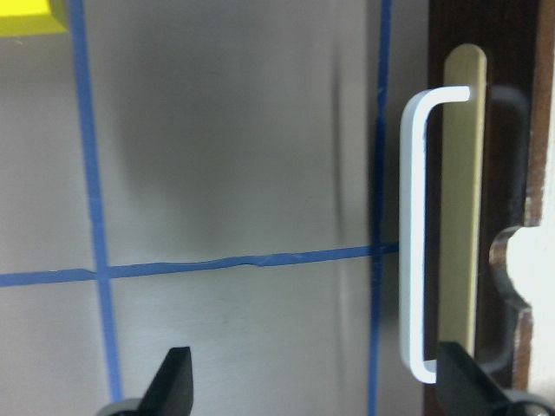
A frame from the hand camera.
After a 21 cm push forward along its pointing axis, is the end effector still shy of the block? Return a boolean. false
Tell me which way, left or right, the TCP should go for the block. left
